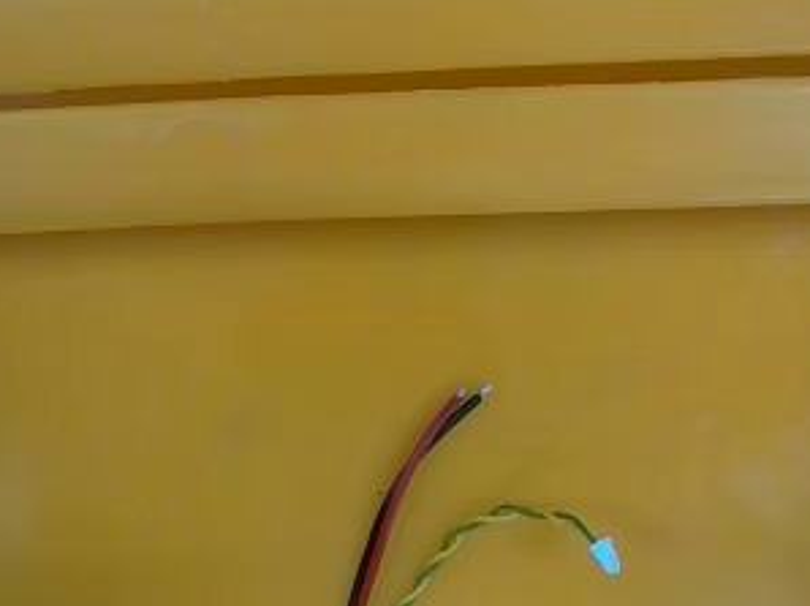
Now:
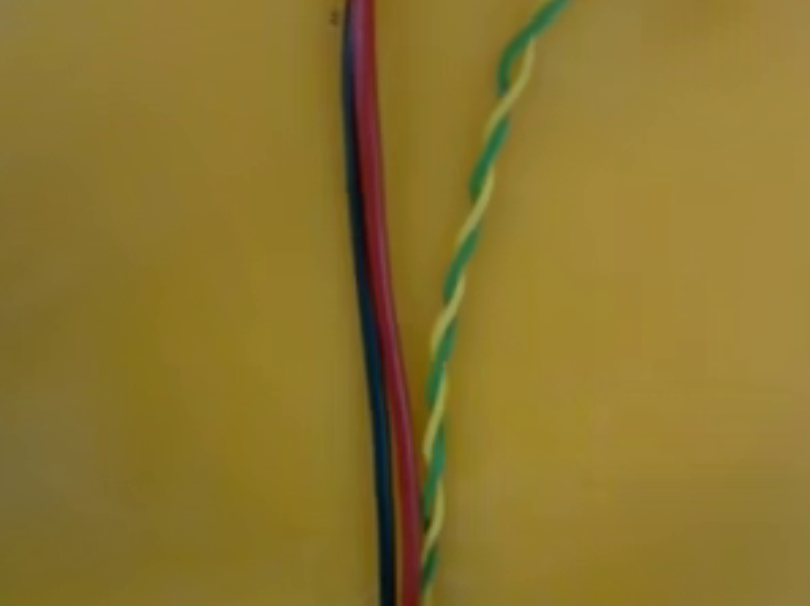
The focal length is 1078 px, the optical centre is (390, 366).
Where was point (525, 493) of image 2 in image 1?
out of view
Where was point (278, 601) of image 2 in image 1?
out of view
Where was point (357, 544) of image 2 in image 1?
out of view
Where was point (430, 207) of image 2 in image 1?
[394, 584]
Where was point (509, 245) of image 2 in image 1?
out of view
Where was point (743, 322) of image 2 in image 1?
out of view
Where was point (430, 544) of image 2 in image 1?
out of view
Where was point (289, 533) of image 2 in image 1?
out of view
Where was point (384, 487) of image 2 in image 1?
out of view
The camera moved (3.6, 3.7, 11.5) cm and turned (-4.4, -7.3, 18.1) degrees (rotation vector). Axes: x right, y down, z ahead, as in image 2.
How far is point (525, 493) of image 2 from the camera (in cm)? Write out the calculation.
In image 1: out of view, so can't triangulate
Estimated depth ≈ 11.5 cm
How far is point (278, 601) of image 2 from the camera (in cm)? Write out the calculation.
In image 1: out of view, so can't triangulate
Estimated depth ≈ 12.1 cm
